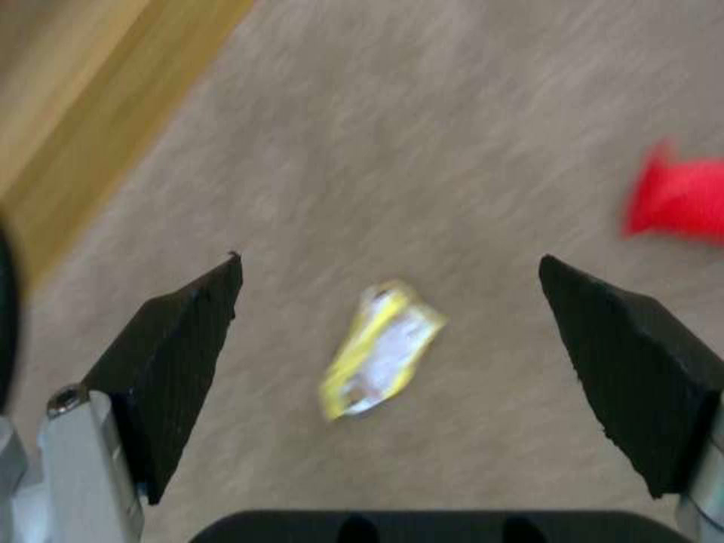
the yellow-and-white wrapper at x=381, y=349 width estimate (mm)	63
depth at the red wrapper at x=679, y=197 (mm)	263
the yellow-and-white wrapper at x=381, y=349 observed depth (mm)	314
